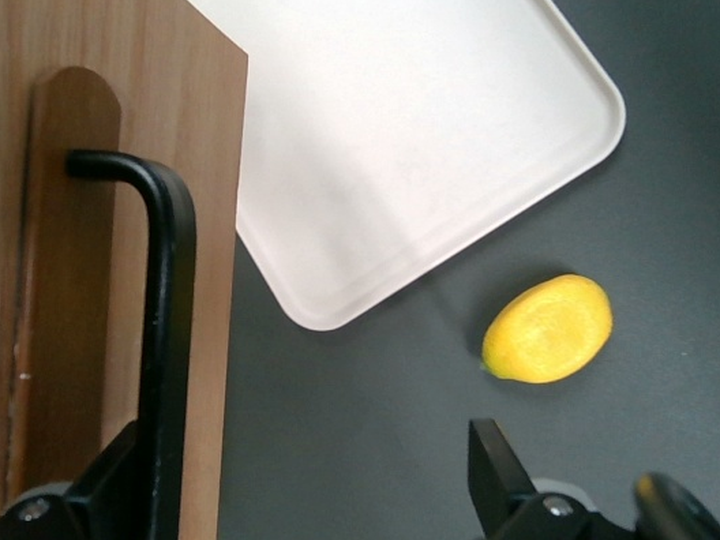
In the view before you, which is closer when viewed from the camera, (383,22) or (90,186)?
(90,186)

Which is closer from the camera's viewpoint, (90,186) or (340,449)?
(90,186)

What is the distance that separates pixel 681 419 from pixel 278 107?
34.8 centimetres

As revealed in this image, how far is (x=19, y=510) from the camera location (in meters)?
0.095

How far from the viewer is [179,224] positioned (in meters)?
0.125

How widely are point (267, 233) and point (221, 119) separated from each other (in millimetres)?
191

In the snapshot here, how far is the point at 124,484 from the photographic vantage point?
0.119 m

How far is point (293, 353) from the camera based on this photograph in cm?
40.1

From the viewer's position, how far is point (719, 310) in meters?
0.336

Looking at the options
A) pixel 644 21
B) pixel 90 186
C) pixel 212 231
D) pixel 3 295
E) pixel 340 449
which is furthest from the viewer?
pixel 340 449

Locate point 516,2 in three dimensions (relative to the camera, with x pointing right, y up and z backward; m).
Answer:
(0.105, 0.181, -0.348)

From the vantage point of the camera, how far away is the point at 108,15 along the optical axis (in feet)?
0.475

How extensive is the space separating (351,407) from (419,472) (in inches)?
2.63

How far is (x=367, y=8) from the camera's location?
37.0 centimetres

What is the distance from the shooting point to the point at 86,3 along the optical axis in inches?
5.37

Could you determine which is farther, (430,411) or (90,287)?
(430,411)

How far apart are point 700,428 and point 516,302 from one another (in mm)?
143

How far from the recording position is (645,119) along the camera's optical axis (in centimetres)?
33.8

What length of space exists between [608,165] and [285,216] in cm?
22.6

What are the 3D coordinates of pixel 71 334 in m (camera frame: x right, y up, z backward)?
(-0.076, -0.017, -0.136)

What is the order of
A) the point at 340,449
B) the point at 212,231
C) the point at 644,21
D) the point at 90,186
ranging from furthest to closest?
the point at 340,449, the point at 644,21, the point at 212,231, the point at 90,186

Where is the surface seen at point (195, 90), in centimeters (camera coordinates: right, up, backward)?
(-6.2, 6.7, -19.2)

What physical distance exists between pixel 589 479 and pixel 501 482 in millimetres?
295
